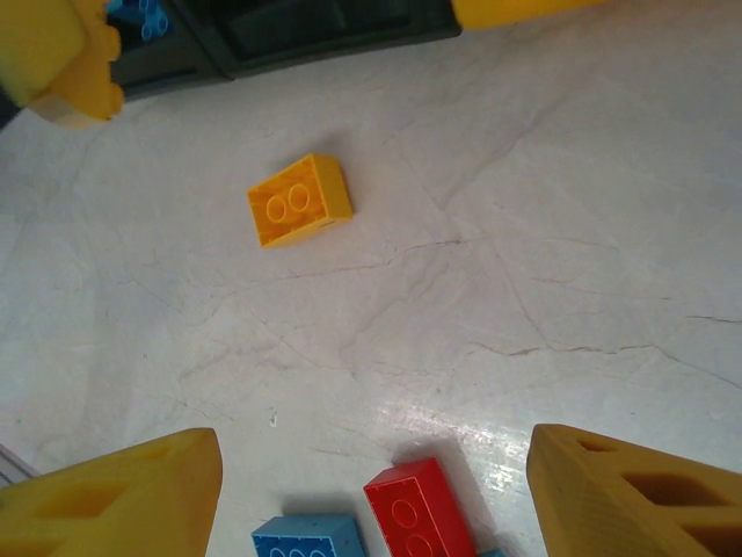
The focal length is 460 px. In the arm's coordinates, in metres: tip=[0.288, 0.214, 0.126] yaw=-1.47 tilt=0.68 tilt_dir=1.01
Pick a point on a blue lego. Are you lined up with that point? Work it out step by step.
Blue lego: at (328, 534)
Spot straight below the gripper: (520, 347)
Error right in the image ≈ -0.091 m
Error up in the image ≈ -0.102 m
Image right, in the arm's axes = (cos(yaw), sin(yaw)) = (cos(-1.47), sin(-1.47)) = (0.101, -0.995)
Image up, in the arm's axes = (-sin(yaw), cos(yaw)) = (0.995, 0.101)
Move = error right · image right + error up · image up = -0.091 · (0.101, -0.995) + (-0.102) · (0.995, 0.101) = (-0.111, 0.080) m
New position = tip + move = (0.288, 0.214) + (-0.111, 0.080) = (0.177, 0.294) m
Distance to move = √((-0.111)² + 0.080²) = 0.137 m
Lined up (within 0.02 m)? 0.137 ≥ 0.02, so no
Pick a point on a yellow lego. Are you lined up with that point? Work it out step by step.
Yellow lego: at (303, 202)
Spot straight below the gripper: (520, 347)
Error right in the image ≈ -0.099 m
Error up in the image ≈ 0.065 m
Image right, in the arm's axes = (cos(yaw), sin(yaw)) = (cos(-1.47), sin(-1.47)) = (0.101, -0.995)
Image up, in the arm's axes = (-sin(yaw), cos(yaw)) = (0.995, 0.101)
Move = error right · image right + error up · image up = -0.099 · (0.101, -0.995) + 0.065 · (0.995, 0.101) = (0.055, 0.105) m
New position = tip + move = (0.288, 0.214) + (0.055, 0.105) = (0.343, 0.319) m
Distance to move = √(0.055² + 0.105²) = 0.119 m
Lined up (within 0.02 m)? 0.119 ≥ 0.02, so no
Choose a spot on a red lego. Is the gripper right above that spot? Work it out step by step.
Red lego: at (410, 496)
Spot straight below the gripper: (520, 347)
Error right in the image ≈ -0.043 m
Error up in the image ≈ -0.068 m
Image right, in the arm's axes = (cos(yaw), sin(yaw)) = (cos(-1.47), sin(-1.47)) = (0.101, -0.995)
Image up, in the arm's axes = (-sin(yaw), cos(yaw)) = (0.995, 0.101)
Move = error right · image right + error up · image up = -0.043 · (0.101, -0.995) + (-0.068) · (0.995, 0.101) = (-0.072, 0.036) m
New position = tip + move = (0.288, 0.214) + (-0.072, 0.036) = (0.216, 0.250) m
Distance to move = √((-0.072)² + 0.036²) = 0.080 m
Lined up (within 0.02 m)? 0.080 ≥ 0.02, so no
